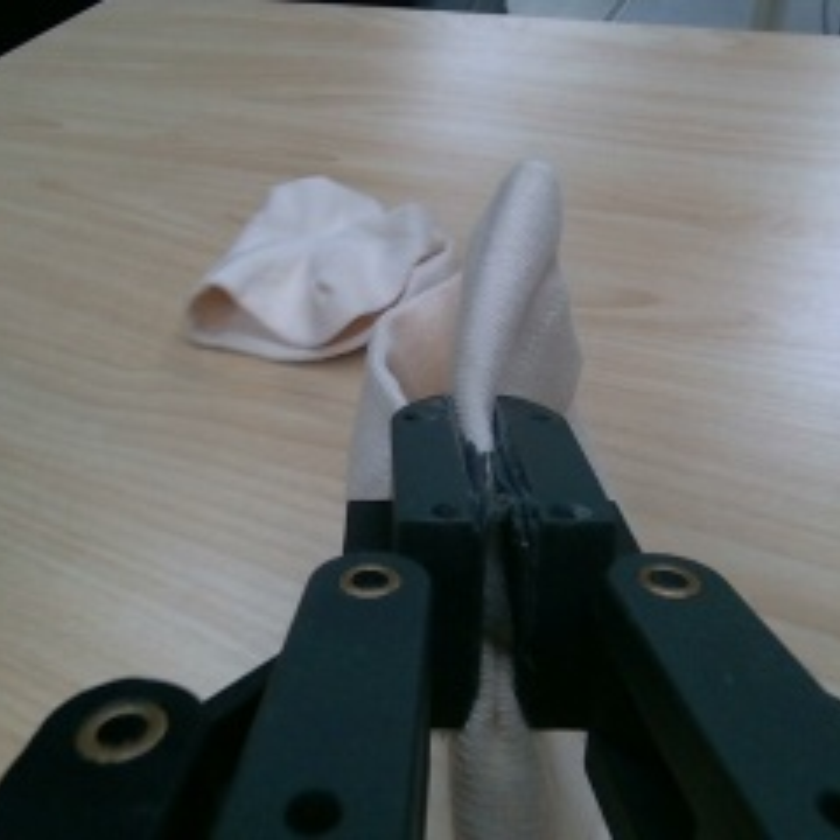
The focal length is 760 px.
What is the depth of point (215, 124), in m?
0.41
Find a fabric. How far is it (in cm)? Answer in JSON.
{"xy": [327, 257], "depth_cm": 27.8}
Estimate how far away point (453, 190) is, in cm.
33.4
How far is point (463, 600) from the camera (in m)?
0.08
